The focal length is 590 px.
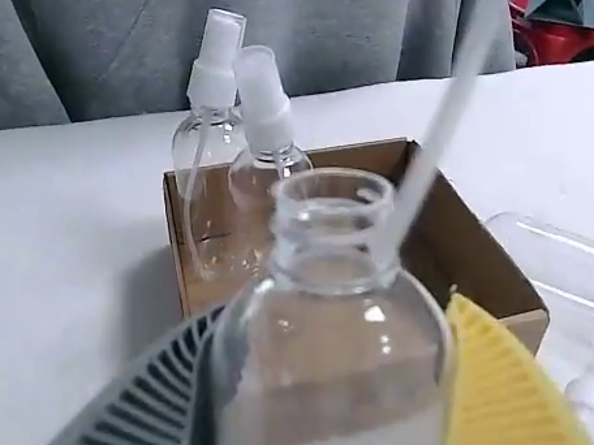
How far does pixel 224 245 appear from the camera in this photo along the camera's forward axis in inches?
13.50

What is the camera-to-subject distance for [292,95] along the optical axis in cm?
52.9

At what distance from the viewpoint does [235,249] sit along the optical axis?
342mm

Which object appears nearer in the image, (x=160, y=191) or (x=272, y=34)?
(x=160, y=191)

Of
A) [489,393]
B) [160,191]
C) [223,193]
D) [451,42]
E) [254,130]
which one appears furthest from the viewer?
[451,42]

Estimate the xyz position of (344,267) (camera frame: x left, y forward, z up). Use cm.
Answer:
(-1.0, 12.7, -1.0)

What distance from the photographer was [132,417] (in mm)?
112

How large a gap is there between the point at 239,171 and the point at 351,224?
0.489 ft

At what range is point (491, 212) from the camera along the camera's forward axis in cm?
39.1

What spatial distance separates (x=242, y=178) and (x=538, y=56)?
1.361 meters

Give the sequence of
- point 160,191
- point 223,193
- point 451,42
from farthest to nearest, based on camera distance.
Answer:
point 451,42, point 160,191, point 223,193

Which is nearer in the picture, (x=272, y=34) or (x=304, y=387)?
(x=304, y=387)

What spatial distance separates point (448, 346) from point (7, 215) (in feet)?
1.101

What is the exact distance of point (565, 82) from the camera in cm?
53.9

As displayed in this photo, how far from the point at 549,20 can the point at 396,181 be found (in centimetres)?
122.9

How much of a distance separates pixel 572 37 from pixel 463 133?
43.13 inches

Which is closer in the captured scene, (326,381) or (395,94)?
(326,381)

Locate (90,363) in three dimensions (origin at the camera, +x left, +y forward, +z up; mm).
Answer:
(102, 299, -70)

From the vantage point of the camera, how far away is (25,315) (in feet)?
1.053

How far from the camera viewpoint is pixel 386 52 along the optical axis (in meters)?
0.531

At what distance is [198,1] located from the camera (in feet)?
1.489

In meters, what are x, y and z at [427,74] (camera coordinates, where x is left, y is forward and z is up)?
(-0.130, 0.575, 0.147)

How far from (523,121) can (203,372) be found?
0.427 metres
